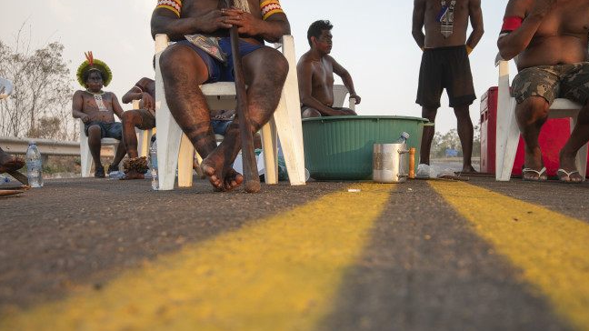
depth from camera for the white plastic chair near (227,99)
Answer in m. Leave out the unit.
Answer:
2.53
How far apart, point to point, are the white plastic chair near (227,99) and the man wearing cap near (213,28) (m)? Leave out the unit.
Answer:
0.30
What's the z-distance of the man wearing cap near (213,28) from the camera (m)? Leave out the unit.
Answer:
2.36
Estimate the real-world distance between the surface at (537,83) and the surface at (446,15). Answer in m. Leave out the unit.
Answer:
1.11
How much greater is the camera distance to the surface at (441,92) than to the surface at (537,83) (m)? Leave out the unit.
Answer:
1.02
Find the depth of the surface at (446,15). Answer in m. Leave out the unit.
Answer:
3.85
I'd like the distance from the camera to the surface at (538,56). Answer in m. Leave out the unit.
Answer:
3.09
